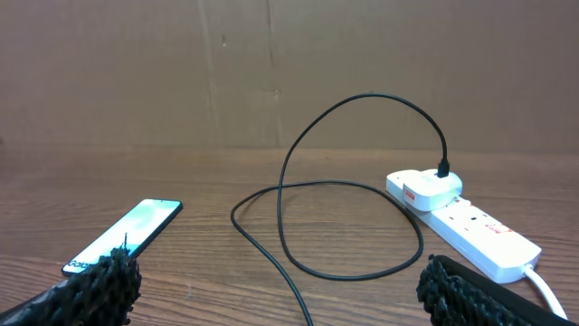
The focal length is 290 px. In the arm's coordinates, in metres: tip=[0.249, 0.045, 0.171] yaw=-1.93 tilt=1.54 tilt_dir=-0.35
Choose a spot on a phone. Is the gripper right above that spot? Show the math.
Phone: at (143, 222)
Going straight down, the gripper lands: below the image
Gap right in the image ≈ -0.225 m
Gap up in the image ≈ 0.269 m
Image right, in the arm's axes = (cos(yaw), sin(yaw)) = (cos(-1.93), sin(-1.93)) = (-0.352, -0.936)
Image up, in the arm's axes = (-sin(yaw), cos(yaw)) = (0.936, -0.352)
Move = gap right × image right + gap up × image up = -0.225 × (-0.352, -0.936) + 0.269 × (0.936, -0.352) = (0.331, 0.116) m
New position = tip + move = (0.249, 0.045) + (0.331, 0.116) = (0.580, 0.161) m
Distance to move = √(0.331² + 0.116²) = 0.351 m
Lined up (within 0.02 m)? 0.351 ≥ 0.02, so no
